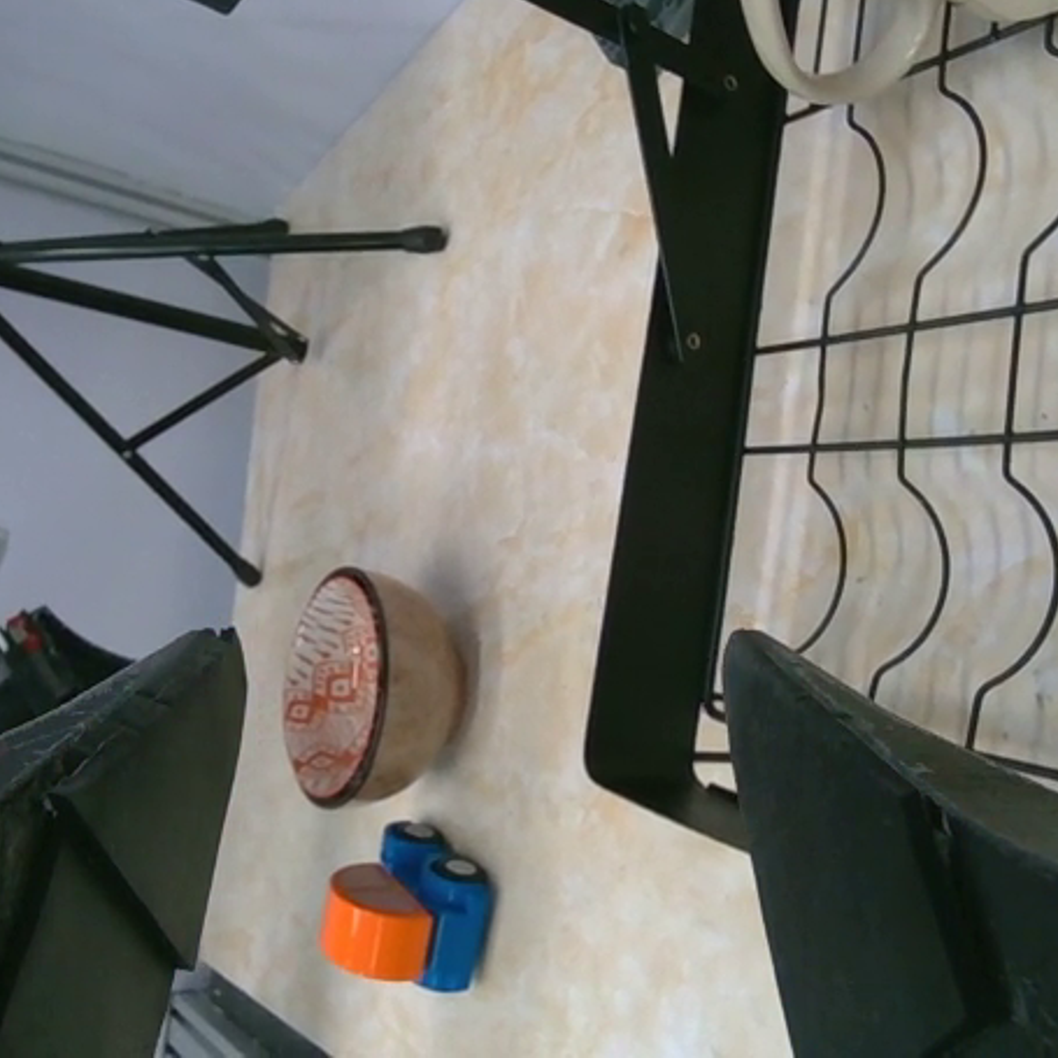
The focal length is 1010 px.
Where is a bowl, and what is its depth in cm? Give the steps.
Pixel: (403, 684)
Endpoints: (353, 800), (397, 581)
Apparent size = sqrt((397 - 353)**2 + (800 - 581)**2) = 223 px
True size ~ 11.4 cm
Distance = focal length * true size / apparent size = 1010 * 11.4 / 223 = 51.6 cm
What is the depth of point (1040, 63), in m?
0.309
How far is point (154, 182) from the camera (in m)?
0.962
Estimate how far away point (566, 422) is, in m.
0.514
